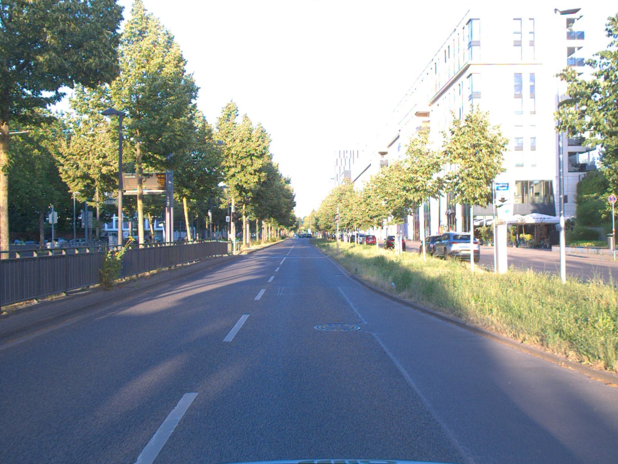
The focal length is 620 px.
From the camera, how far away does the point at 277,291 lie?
17098mm

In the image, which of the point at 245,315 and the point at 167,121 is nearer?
the point at 245,315

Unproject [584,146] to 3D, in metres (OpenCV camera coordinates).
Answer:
(5.34, -1.58, 12.00)

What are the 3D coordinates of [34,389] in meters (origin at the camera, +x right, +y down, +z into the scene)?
(-2.69, 1.47, 6.17)

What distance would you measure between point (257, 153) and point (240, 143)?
1735 mm

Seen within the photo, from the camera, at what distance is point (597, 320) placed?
8821 mm

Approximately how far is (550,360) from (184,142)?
16.0 m

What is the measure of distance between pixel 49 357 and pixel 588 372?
6.40m

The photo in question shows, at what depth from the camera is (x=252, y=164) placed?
163 feet

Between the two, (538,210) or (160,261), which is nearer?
(160,261)

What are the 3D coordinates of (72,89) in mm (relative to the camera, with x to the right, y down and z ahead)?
(-4185, -2396, 11067)

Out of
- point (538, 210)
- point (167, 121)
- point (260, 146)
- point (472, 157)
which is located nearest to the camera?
point (167, 121)

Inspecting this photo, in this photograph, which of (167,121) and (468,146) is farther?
(468,146)

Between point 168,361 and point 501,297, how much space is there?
727cm

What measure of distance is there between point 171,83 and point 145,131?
1.76 meters

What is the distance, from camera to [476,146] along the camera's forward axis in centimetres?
2274

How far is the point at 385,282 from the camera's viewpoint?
713 inches

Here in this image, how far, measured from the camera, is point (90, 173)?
49106 mm

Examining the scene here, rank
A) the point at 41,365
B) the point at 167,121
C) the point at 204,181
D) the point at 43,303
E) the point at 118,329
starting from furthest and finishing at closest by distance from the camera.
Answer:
the point at 204,181
the point at 167,121
the point at 43,303
the point at 118,329
the point at 41,365

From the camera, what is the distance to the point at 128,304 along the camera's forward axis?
13501 millimetres

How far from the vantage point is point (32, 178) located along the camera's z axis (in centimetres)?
6258

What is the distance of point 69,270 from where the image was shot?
13.0 m

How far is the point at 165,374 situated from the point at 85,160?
1828 inches
